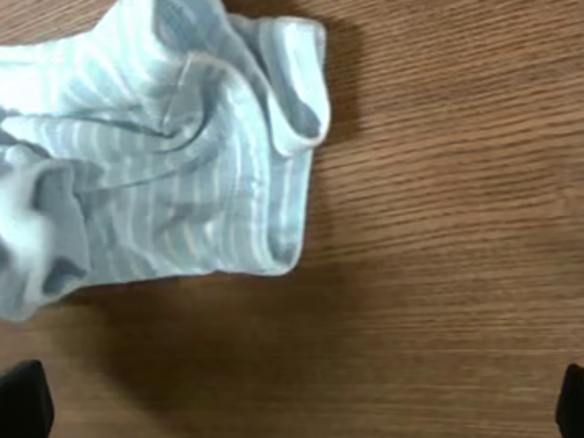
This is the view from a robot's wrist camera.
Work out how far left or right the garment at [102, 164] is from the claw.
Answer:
left by 3.4 inches
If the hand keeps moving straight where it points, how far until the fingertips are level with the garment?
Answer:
4.9 inches
